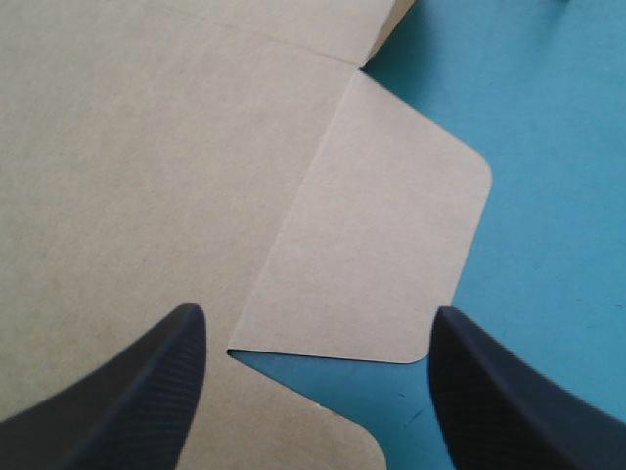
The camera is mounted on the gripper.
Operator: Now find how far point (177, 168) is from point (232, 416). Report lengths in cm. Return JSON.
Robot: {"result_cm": 14.1}
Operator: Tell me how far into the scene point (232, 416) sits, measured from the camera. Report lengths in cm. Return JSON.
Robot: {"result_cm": 23.5}
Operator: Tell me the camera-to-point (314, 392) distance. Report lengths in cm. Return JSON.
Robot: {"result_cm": 23.8}
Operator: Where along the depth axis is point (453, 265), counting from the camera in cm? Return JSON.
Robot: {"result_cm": 25.4}
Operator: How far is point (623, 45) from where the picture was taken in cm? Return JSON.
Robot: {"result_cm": 29.2}
